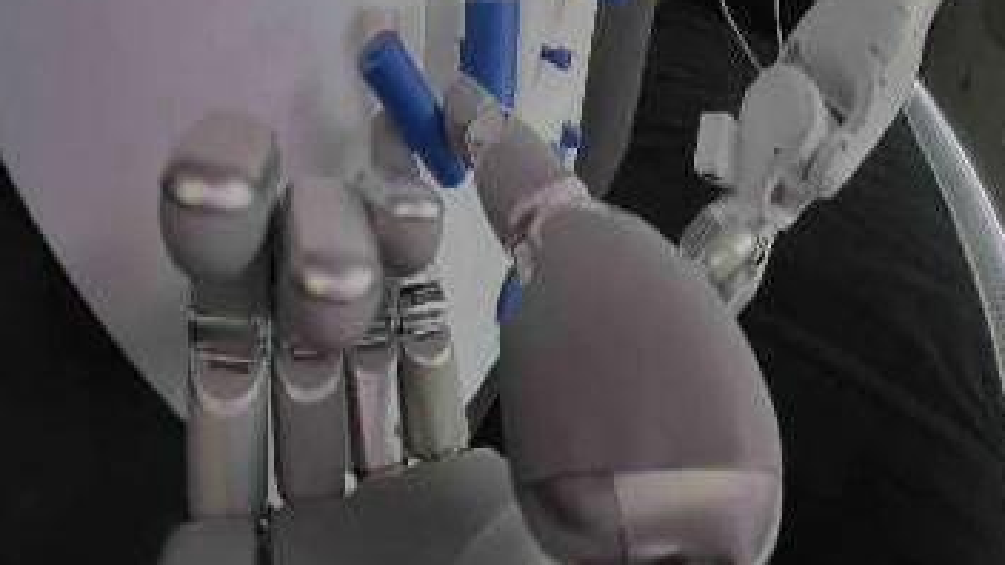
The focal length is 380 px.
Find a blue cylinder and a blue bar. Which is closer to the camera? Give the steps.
Blue cylinder: pixel (384, 61), depth ≈ 11.7 cm
Blue bar: pixel (492, 7), depth ≈ 14.0 cm
Depths: 11.7 < 14.0
Answer: blue cylinder
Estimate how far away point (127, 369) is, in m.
0.089
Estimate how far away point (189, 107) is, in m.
0.085
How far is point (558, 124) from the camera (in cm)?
32.0
